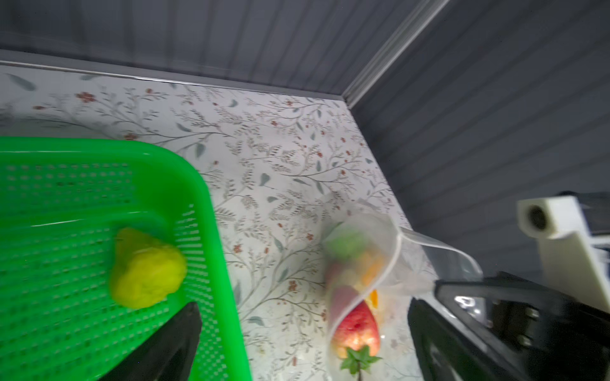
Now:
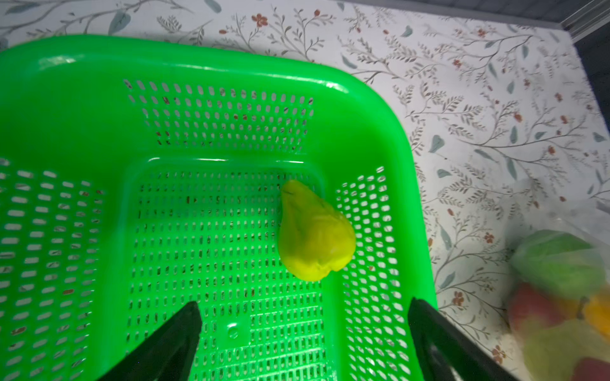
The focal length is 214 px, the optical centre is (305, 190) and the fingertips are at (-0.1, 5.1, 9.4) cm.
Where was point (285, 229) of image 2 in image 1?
[114, 271]
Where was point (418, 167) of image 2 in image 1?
[252, 197]
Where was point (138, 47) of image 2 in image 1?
out of view
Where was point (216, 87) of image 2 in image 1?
[30, 163]
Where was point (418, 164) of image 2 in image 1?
[251, 195]
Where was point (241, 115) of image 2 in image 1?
[66, 181]
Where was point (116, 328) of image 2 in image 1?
out of view
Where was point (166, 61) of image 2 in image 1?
out of view
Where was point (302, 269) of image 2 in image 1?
[128, 296]
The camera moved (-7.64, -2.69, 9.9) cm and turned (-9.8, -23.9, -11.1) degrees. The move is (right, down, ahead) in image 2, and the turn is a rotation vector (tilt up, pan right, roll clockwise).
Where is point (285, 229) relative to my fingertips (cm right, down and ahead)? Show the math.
Same point in image 1: (114, 271)
Lens distortion: small
With the camera's turn undone = (114, 271) rotated by (9.8, 23.9, 11.1) degrees = (234, 197)
Parallax in x = 234 − 285 = -51 px
Pixels from centre = 234 − 305 = -71 px
Depth = (focal length × move right − pixels from centre × move ahead) ÷ parallax = (214 × (-7.64) − (-71) × 9.9) ÷ (-51) = (-1634.96 − (-702.9)) ÷ (-51) = -932.06 ÷ (-51) = 18.3 cm
Right of the camera ≈ -1.6 cm
Down from the camera ≈ 3.1 cm
From the fingertips = (right, down, depth) − fingertips = (-1.6, 3.1, 18.3) − (-0.1, 5.1, 9.4) = (-1.5, -2.0, 8.9) cm
Would the fingertips close on that exact spot? no
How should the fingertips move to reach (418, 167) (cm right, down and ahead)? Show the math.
Same point in image 1: (252, 197)
Lens distortion: small
With the camera's turn undone = (252, 197) rotated by (9.8, 23.9, 11.1) degrees = (346, 158)
Parallax in x = 346 − 418 = -72 px
Pixels from centre = 346 − 305 = 41 px
Depth = (focal length × move right − pixels from centre × move ahead) ÷ parallax = (214 × (-7.64) − 41 × 9.9) ÷ (-72) = (-1634.96 − 405.9) ÷ (-72) = -2040.86 ÷ (-72) = 28.3 cm
Right of the camera ≈ 15.0 cm
Down from the camera ≈ -2.9 cm
From the fingertips = (right, down, depth) − fingertips = (15.0, -2.9, 28.3) − (-0.1, 5.1, 9.4) = (15.1, -8.0, 18.9) cm
Would the fingertips close on that exact spot? no
